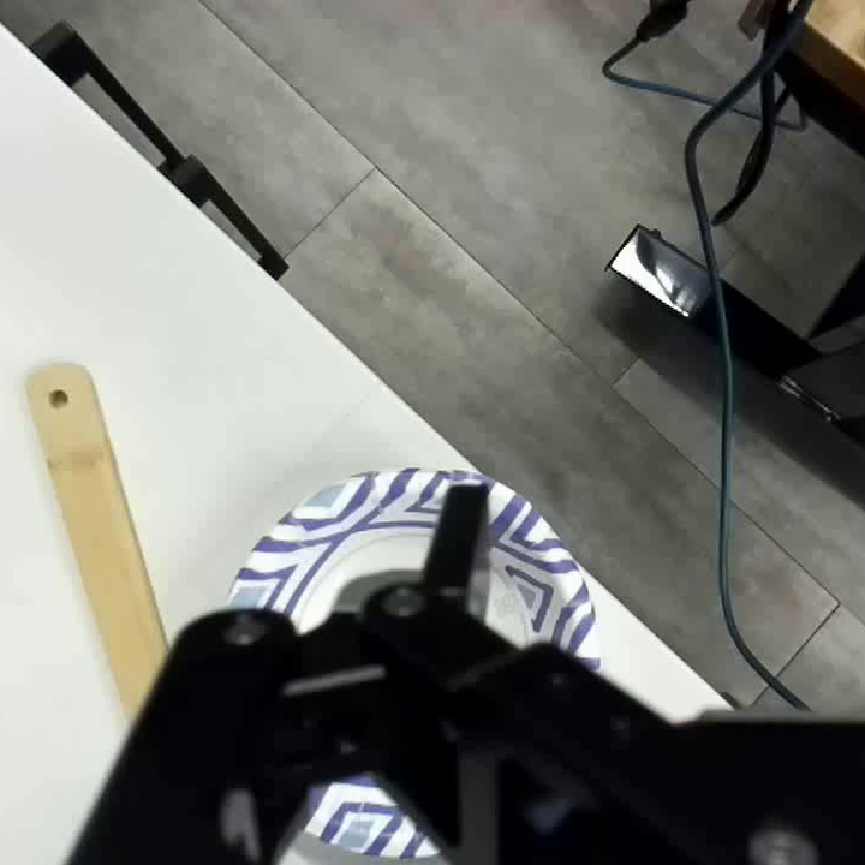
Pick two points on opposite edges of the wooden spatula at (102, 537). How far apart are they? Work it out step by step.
Physical size: about 2.7 cm
Opposite edges: (70, 546), (135, 528)
Apparent size = sqrt((135 - 70)^2 + (546 - 528)^2) = 67 px
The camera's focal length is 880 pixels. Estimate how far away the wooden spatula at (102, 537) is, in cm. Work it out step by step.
Depth = focal length * physical size / apparent size = 880 * 2.7 / 67 = 35.5 cm
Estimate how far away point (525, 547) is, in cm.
35.8
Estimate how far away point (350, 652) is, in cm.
11.2
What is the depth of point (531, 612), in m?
0.381
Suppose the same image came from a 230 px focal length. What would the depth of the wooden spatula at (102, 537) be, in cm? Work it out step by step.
Depth = focal length * physical size / apparent size = 230 * 2.7 / 67 = 9.3 cm
